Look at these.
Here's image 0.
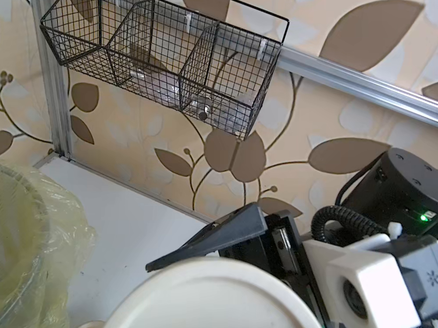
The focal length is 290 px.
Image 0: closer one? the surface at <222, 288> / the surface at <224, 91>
The surface at <222, 288>
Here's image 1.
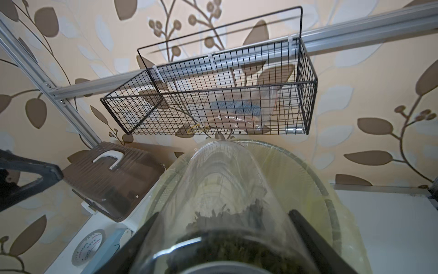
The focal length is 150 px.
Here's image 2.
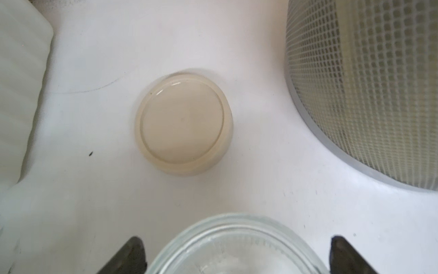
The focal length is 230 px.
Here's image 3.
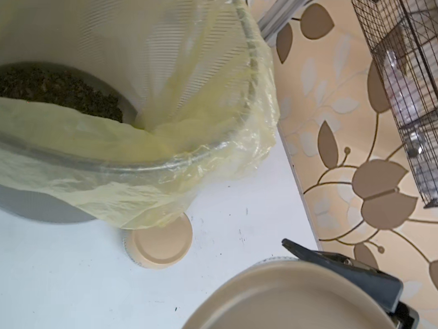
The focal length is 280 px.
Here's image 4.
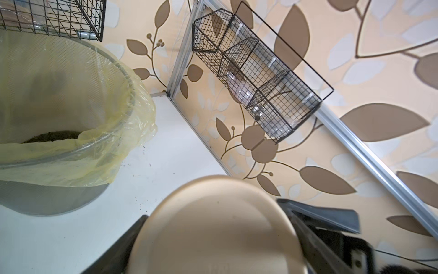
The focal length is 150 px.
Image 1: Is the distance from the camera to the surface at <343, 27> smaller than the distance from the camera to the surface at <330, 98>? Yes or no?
Yes
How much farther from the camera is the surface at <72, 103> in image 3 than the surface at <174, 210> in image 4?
38.7 cm
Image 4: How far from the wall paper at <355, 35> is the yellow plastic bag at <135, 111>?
About 49.7 cm
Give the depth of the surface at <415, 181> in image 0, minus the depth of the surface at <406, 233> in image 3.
-30.1 cm
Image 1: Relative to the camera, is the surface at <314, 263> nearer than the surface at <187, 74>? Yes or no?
Yes
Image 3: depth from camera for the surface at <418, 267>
About 49.0 cm
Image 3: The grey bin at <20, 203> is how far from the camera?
About 41.3 cm
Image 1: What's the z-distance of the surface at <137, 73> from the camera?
About 43.4 cm
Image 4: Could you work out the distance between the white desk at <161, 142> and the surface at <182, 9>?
About 44.2 cm
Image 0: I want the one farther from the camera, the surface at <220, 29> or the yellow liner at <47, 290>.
The surface at <220, 29>
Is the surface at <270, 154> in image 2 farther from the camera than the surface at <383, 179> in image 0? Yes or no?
No
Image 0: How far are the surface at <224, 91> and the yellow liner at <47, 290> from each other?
About 42.8 cm
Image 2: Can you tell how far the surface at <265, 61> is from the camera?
About 21.5 cm
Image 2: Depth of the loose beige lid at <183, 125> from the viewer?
About 20.4 cm
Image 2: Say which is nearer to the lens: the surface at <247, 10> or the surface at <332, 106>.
The surface at <332, 106>
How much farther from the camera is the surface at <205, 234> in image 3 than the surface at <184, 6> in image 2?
26.7 cm
